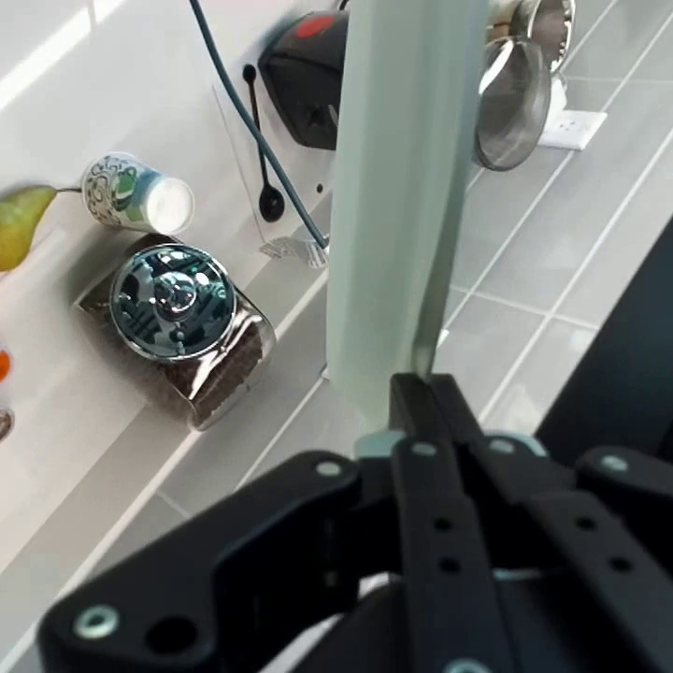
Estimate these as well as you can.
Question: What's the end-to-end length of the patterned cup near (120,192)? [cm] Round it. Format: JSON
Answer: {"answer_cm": 14}

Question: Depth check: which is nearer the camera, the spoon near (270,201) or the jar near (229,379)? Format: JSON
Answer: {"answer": "jar"}

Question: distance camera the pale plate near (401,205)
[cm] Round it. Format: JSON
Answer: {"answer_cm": 16}

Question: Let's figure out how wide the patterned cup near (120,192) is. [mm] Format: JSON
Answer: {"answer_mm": 74}

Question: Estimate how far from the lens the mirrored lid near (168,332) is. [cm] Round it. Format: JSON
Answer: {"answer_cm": 70}

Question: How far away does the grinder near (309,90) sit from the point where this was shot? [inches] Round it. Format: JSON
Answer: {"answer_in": 34}

